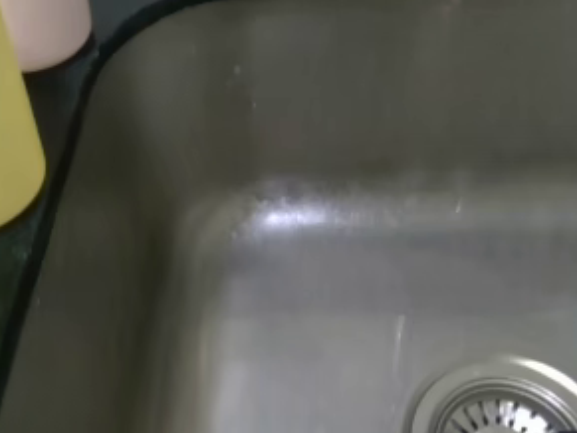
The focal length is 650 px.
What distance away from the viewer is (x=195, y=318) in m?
0.429

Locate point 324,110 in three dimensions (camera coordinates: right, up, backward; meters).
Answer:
(0.022, 0.068, -0.423)

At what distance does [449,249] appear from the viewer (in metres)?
0.465

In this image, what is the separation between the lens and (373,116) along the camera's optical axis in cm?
42.8

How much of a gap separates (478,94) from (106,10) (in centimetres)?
23.2

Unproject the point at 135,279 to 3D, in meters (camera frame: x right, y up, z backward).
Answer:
(-0.089, -0.036, -0.370)

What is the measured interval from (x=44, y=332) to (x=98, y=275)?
0.066 m

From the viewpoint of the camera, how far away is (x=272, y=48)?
38.7 centimetres

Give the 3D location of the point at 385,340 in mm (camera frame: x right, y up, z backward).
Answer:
(61, -80, -426)

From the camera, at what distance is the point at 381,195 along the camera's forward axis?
47.6 cm

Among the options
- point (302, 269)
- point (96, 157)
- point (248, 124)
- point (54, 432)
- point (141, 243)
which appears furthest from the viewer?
point (302, 269)

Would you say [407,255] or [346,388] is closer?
[346,388]

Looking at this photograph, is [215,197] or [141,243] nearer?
[141,243]

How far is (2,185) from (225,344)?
219 millimetres

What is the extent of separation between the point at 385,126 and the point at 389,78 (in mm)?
38

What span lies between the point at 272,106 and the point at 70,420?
232 mm

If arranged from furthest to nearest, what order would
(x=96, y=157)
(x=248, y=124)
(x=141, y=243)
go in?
1. (x=248, y=124)
2. (x=141, y=243)
3. (x=96, y=157)

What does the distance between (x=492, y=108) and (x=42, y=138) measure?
28.2cm

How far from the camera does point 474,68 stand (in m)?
0.404

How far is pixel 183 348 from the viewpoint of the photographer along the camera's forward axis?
41.4 centimetres

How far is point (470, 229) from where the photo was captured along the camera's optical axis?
472 millimetres

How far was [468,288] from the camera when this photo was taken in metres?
0.446

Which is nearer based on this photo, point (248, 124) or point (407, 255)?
point (248, 124)
